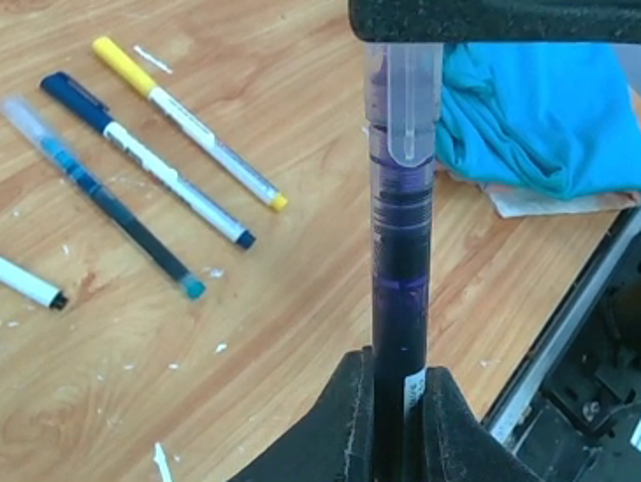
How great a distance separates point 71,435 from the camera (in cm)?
31.7

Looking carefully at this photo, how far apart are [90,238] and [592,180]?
34.1cm

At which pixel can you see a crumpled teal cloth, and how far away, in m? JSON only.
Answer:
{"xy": [543, 116], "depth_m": 0.522}

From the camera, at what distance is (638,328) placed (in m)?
0.43

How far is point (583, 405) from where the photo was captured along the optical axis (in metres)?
0.42

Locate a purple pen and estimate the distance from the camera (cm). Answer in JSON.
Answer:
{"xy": [397, 303], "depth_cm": 11.0}

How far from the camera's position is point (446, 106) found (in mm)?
468

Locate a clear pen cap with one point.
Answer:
(403, 99)

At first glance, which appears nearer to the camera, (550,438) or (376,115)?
(376,115)

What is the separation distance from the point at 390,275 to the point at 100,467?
25.2 cm

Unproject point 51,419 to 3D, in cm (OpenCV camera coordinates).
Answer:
(-11.9, 8.0, 31.7)

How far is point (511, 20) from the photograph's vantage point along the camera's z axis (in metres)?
0.06

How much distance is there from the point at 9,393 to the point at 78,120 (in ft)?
0.51

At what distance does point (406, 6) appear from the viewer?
6.3 centimetres

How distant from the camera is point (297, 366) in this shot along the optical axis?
1.221 ft

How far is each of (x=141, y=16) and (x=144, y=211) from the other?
5.52 inches

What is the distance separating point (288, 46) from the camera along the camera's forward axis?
0.49 meters

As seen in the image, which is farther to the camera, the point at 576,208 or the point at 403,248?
the point at 576,208

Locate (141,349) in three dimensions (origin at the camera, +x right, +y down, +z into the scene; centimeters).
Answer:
(-8.7, 5.4, 34.7)

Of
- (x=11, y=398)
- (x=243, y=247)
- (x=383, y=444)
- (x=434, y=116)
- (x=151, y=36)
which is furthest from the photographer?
(x=151, y=36)
